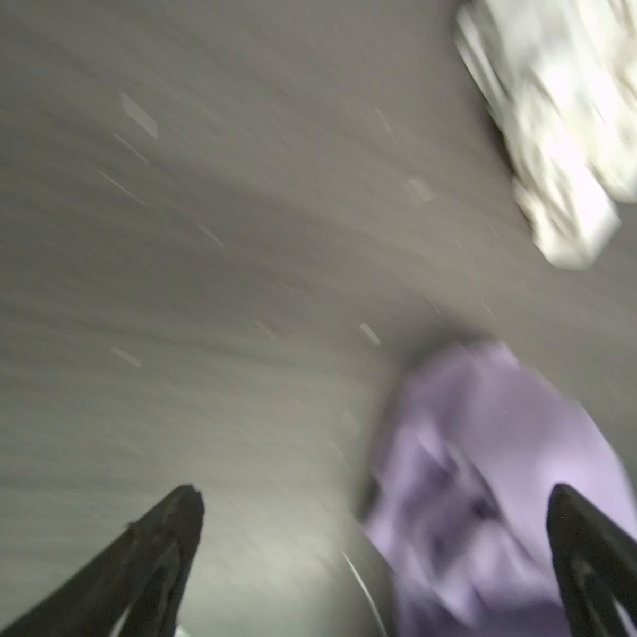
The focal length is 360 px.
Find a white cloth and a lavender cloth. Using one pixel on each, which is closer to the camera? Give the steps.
White cloth: pixel (566, 62), depth ≈ 28.8 cm
Lavender cloth: pixel (492, 436), depth ≈ 19.3 cm
Compare the depths: 19.3 < 28.8
Closer: lavender cloth
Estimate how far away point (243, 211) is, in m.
0.212
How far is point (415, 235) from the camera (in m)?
0.274
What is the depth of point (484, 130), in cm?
32.8
